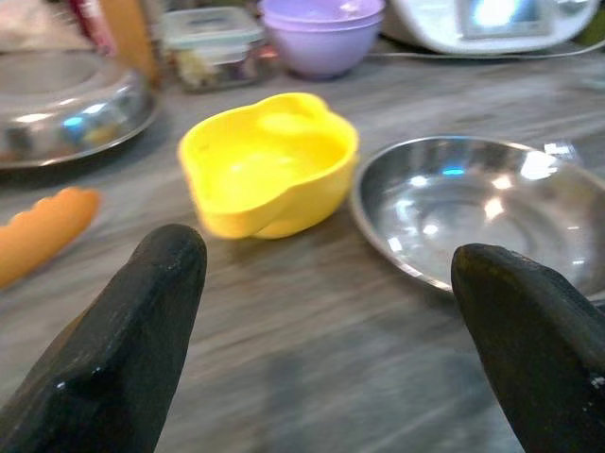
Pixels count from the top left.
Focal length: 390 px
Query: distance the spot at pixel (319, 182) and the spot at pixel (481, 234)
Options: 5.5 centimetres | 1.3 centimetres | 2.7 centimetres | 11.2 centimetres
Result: 11.2 centimetres
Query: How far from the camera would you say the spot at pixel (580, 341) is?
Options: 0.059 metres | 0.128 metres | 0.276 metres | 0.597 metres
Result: 0.059 metres
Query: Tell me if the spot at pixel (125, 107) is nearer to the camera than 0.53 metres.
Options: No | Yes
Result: Yes
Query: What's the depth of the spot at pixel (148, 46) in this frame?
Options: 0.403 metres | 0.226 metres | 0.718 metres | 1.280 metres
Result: 0.403 metres
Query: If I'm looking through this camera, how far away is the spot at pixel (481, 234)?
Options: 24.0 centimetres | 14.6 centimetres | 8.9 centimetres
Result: 24.0 centimetres
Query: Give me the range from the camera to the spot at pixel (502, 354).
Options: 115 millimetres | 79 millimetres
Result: 79 millimetres
